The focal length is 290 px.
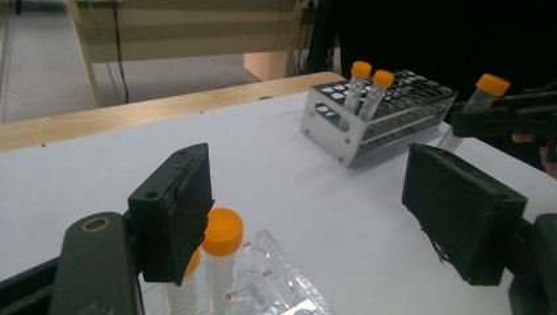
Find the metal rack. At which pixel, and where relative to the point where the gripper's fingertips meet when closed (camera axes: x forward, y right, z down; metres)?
[380, 113], offset (0.249, 0.120, -0.058)

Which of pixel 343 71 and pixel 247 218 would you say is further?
pixel 343 71

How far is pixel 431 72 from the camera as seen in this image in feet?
3.569

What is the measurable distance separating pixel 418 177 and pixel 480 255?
30 mm

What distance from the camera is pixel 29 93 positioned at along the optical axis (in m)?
1.655

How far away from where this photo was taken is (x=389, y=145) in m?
0.426

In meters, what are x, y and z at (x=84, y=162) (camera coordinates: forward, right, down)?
(0.322, -0.220, 0.005)

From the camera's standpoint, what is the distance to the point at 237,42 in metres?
1.623

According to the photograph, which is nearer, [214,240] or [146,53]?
[214,240]

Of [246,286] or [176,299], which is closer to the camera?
[176,299]

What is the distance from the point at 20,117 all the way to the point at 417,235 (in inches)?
75.10

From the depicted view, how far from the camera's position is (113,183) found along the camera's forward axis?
30.4 cm

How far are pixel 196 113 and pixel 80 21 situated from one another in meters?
1.174

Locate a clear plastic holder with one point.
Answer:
(276, 281)

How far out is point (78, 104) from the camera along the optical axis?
1635 millimetres

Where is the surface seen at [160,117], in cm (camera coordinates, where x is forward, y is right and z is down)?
(45.0, -18.5, -6.4)

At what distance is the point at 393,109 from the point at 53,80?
7.177 feet

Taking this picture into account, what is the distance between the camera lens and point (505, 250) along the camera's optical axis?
0.068 meters

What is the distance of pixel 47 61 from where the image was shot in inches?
79.65
